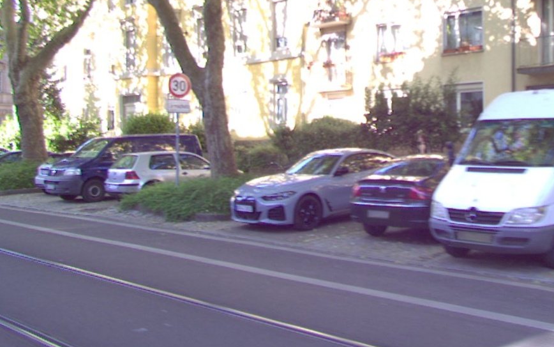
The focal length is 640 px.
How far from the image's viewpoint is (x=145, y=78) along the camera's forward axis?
38587 millimetres

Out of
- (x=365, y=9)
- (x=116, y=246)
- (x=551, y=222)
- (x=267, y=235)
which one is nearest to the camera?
(x=551, y=222)

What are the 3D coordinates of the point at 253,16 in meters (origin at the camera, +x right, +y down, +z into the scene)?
(-1.12, -7.69, 32.35)

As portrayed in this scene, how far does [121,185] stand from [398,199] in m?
9.86

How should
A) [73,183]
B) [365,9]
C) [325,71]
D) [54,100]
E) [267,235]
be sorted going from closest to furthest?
[267,235]
[73,183]
[365,9]
[325,71]
[54,100]

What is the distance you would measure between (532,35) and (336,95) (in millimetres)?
9668

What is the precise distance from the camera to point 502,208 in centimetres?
782

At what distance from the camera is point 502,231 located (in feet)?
25.7

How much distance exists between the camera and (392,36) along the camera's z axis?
26031 mm

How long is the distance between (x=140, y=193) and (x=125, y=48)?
2672cm

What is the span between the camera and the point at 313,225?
1240cm

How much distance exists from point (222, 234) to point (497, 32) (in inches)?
560

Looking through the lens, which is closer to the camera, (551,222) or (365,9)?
(551,222)

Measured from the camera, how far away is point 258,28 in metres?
32.1

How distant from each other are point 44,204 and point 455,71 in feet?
48.0

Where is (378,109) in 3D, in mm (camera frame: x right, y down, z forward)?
(3527, -2147, 21686)

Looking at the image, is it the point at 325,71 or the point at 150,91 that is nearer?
the point at 325,71

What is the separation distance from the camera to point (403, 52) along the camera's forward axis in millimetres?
25622

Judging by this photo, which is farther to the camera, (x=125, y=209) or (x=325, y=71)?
(x=325, y=71)

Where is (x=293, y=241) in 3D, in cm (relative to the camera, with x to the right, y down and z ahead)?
(32, 115, 1143)

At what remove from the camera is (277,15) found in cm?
3124

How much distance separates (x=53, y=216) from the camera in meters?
17.3

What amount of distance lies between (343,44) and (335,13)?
1382mm
